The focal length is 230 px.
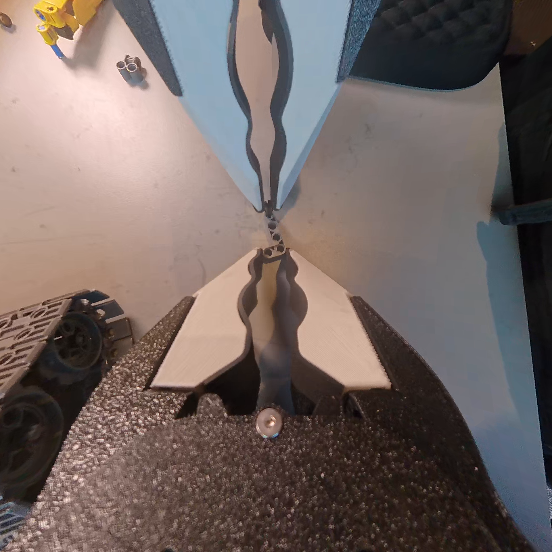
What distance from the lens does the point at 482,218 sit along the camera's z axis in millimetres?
162

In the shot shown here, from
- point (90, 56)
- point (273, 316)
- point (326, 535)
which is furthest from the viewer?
point (90, 56)

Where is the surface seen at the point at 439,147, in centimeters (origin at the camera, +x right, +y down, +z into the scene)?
(11.9, -9.3, 16.9)

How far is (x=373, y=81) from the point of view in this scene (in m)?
0.176

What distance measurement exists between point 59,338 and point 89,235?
0.233ft

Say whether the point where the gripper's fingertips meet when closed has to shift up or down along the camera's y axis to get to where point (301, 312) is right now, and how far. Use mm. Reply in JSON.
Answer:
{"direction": "down", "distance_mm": 31}

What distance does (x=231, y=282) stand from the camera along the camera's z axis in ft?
0.342

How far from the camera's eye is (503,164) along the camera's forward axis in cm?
16.8

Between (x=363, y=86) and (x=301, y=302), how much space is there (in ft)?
0.593

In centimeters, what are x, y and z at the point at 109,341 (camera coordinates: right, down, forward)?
(-9.9, 3.9, 13.8)

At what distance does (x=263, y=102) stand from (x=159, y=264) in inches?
5.49

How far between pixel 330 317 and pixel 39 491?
5.01 inches

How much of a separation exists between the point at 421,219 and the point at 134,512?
7.52 inches

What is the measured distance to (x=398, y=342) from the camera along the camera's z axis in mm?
76

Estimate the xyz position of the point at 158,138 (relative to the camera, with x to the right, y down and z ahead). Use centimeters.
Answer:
(-8.3, -9.7, 16.4)

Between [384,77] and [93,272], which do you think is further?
[384,77]

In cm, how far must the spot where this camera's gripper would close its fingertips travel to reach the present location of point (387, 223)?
8.0

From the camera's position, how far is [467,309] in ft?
0.497

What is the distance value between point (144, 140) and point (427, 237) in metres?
0.208

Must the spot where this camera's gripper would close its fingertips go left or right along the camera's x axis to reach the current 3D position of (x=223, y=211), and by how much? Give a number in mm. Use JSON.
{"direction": "left", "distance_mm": 36}

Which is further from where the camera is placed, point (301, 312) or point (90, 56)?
point (90, 56)

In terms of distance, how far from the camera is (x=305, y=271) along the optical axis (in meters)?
0.112

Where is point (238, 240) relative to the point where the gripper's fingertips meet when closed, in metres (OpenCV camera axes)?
(-0.025, -0.009, 0.002)

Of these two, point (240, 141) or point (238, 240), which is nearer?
point (240, 141)

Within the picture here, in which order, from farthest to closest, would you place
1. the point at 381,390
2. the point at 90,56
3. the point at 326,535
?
1. the point at 90,56
2. the point at 381,390
3. the point at 326,535

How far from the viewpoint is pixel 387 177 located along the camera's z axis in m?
0.164

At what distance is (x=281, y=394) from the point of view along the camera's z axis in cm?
14.1
